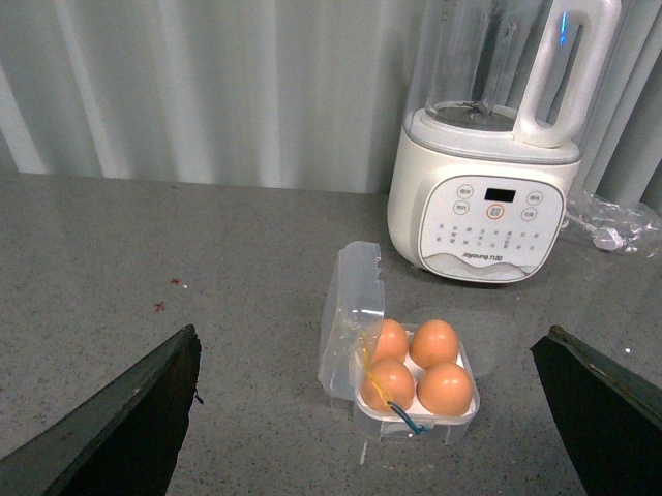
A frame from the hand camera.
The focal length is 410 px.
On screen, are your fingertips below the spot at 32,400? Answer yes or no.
no
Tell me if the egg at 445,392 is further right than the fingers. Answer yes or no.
yes
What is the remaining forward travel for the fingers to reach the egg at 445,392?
140 millimetres
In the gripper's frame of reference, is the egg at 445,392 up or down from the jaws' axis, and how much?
177 millimetres down
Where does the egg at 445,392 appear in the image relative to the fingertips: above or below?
below
